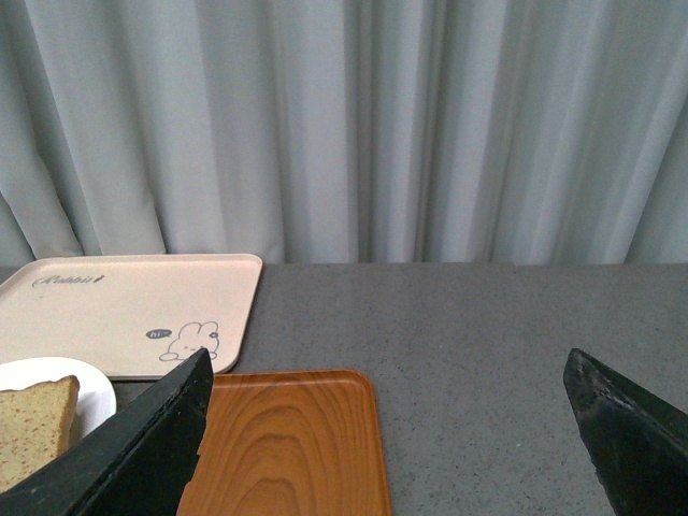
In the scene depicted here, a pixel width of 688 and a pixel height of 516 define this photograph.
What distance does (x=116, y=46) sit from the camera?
0.543 metres

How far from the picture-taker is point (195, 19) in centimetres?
51.2

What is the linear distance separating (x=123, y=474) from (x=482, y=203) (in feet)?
2.201

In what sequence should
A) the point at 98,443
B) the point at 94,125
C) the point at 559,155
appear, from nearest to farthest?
the point at 98,443
the point at 94,125
the point at 559,155

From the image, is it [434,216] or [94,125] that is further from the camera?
[434,216]

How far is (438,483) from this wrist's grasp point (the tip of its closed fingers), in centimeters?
33.0

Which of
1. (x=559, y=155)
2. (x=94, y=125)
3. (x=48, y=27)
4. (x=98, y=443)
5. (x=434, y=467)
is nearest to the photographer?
(x=98, y=443)

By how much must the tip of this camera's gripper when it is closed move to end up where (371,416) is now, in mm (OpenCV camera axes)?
(19, 132, 330)

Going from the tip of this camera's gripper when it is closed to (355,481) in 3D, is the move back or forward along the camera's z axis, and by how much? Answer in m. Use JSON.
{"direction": "forward", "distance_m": 0.271}

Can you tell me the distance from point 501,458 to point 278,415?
217mm

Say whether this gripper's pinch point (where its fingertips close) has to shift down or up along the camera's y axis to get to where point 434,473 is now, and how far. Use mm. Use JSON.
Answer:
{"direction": "down", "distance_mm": 166}

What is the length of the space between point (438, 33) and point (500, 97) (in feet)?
0.406

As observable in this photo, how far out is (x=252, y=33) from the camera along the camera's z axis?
540 millimetres

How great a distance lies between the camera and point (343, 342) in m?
0.538

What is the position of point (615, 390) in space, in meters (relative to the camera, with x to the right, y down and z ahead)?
(0.053, 0.025, 0.083)

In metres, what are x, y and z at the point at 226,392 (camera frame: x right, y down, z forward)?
(-0.128, 0.141, 0.463)

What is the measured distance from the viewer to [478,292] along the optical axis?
63.7cm

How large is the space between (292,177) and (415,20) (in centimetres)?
27.0

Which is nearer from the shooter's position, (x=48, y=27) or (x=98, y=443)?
(x=98, y=443)

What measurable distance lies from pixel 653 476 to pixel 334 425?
375mm

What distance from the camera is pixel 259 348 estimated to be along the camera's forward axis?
52.8 centimetres

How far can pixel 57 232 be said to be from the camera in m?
0.661

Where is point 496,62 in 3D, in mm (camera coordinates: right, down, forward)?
(202, -268, 568)

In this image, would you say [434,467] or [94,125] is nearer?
[434,467]

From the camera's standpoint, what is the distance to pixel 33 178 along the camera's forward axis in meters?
0.608

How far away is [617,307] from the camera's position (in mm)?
599

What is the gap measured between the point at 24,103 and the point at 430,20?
1.804 feet
